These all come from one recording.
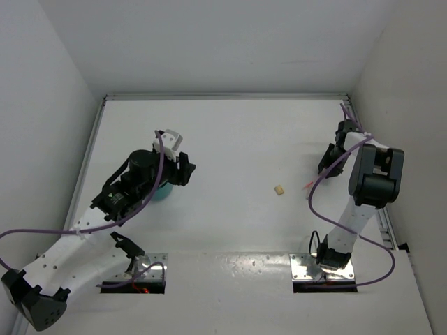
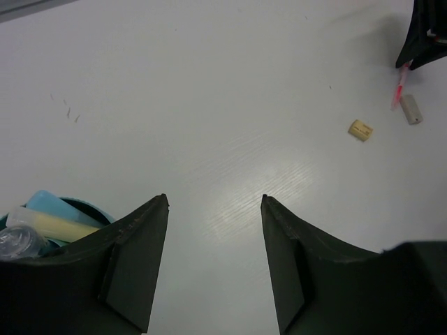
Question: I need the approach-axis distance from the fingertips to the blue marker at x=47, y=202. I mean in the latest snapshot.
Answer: about 6.4 centimetres

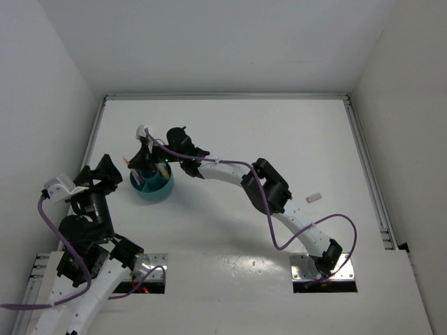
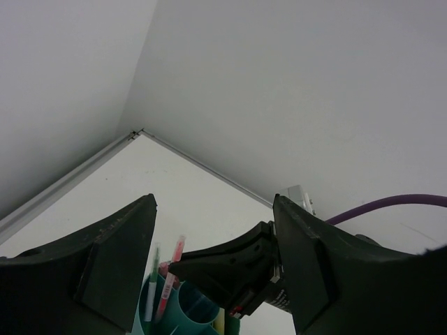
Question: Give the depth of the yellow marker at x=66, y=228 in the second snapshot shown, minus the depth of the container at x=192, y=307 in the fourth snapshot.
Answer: -9.4 centimetres

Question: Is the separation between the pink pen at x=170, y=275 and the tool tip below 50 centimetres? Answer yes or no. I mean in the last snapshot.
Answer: yes

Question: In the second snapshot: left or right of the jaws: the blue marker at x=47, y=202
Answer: left

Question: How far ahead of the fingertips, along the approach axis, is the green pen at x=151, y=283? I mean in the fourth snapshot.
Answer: about 3.4 centimetres

